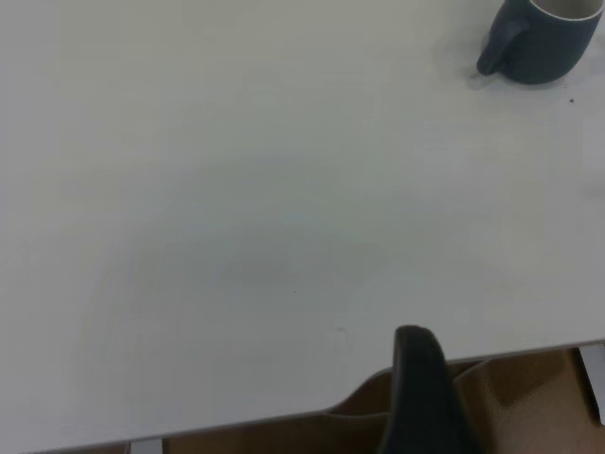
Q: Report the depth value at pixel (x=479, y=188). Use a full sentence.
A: The distance between the lens and pixel (x=479, y=188) is 557 mm.
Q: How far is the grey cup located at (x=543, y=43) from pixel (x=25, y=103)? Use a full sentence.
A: The actual distance between the grey cup located at (x=543, y=43) and pixel (x=25, y=103) is close to 499 mm.
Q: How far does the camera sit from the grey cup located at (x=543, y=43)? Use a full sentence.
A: Measured from the camera, the grey cup located at (x=543, y=43) is 551 mm away.
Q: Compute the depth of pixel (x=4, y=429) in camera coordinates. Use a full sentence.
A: The range from the camera to pixel (x=4, y=429) is 444 mm.
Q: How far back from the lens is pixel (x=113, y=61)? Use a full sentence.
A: The distance between the camera and pixel (x=113, y=61) comes out to 596 mm.
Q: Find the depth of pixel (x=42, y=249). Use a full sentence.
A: Pixel (x=42, y=249) is at a depth of 506 mm.
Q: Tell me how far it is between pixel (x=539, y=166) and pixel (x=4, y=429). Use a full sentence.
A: The estimated distance from pixel (x=4, y=429) to pixel (x=539, y=166) is 521 mm.
